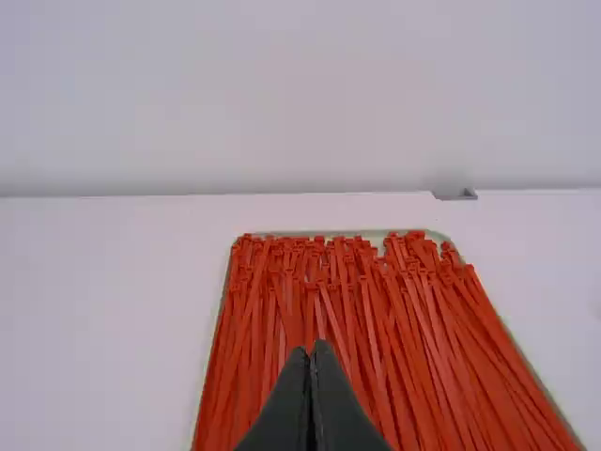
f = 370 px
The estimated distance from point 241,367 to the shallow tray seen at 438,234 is 29 cm.
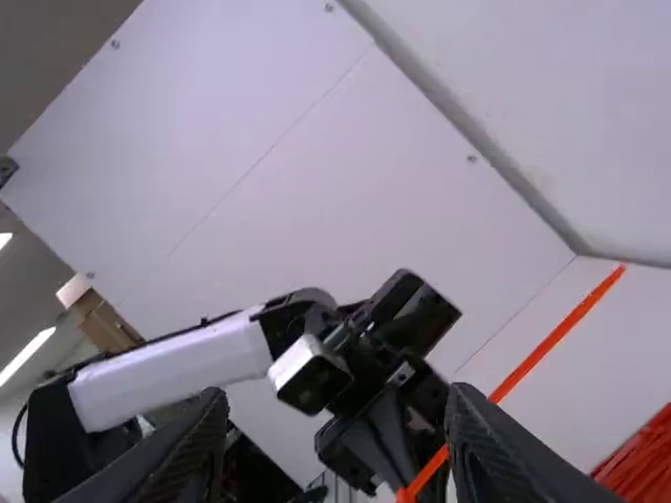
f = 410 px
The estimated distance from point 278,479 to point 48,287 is 246 cm.
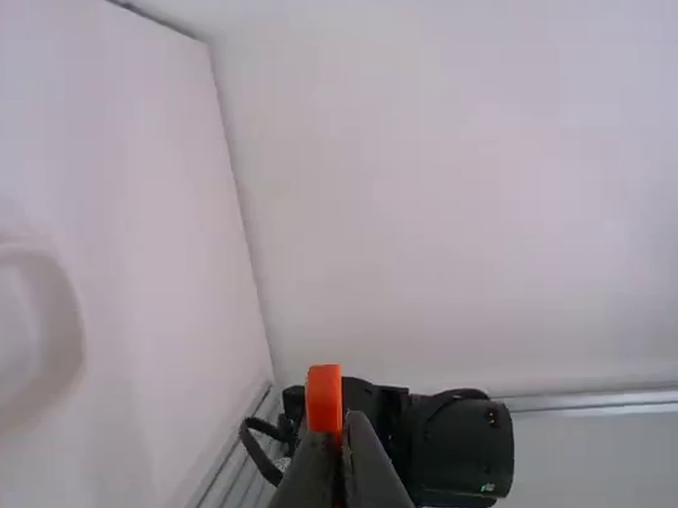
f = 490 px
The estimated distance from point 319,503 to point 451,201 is 88 cm.
